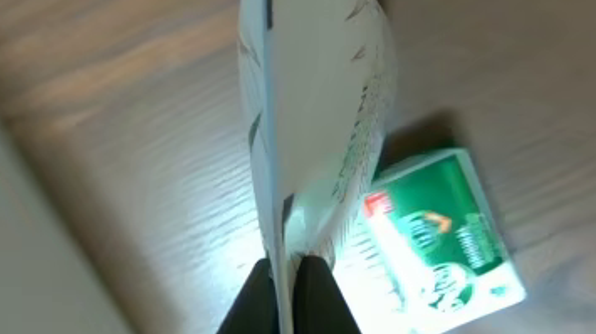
Measure the width of the green Dettol packet located at column 427, row 205 from the image.
(1) 8.6 cm
(2) 5.4 cm
2
Where along the depth axis is the green Dettol packet located at column 427, row 205, counting from the camera?
(1) 25.3 cm
(2) 11.9 cm
1
